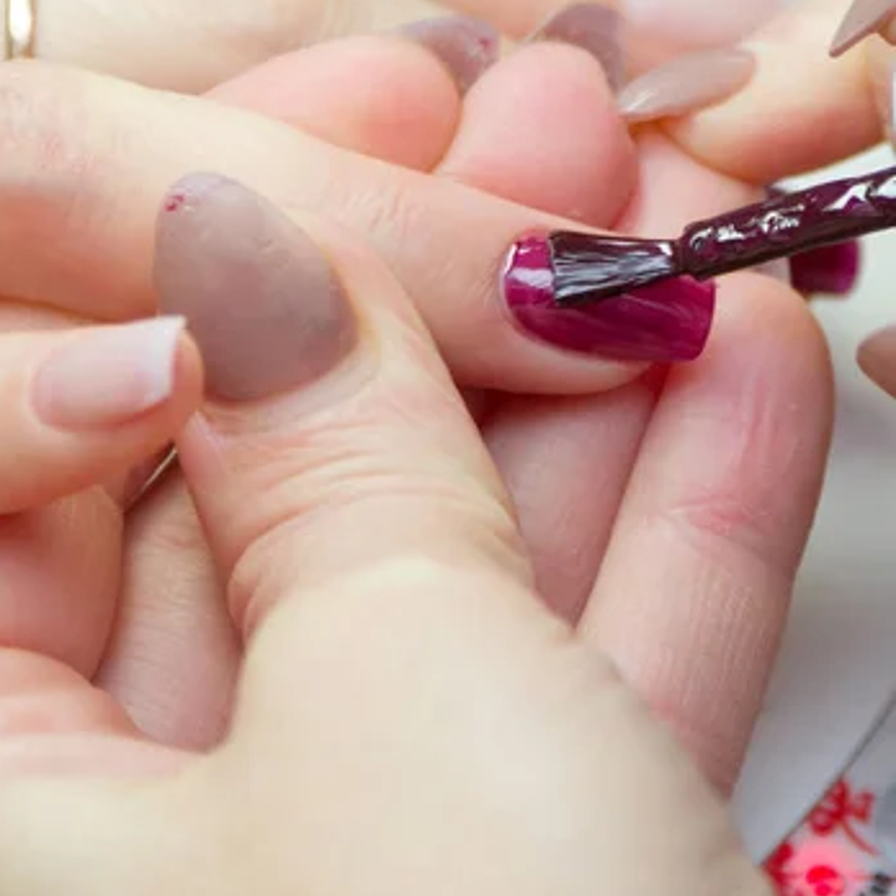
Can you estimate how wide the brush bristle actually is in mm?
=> 5 millimetres
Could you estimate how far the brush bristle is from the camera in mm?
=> 239 millimetres
